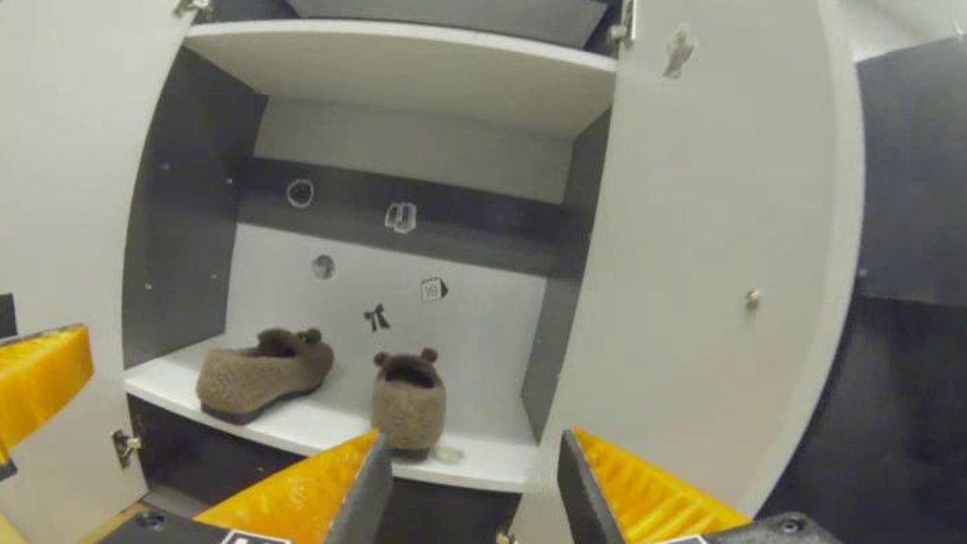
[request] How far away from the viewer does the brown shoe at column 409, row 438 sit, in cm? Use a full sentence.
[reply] The distance between the lens and the brown shoe at column 409, row 438 is 38.8 centimetres.
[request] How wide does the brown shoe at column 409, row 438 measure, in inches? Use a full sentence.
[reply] The brown shoe at column 409, row 438 is roughly 2.7 inches across.
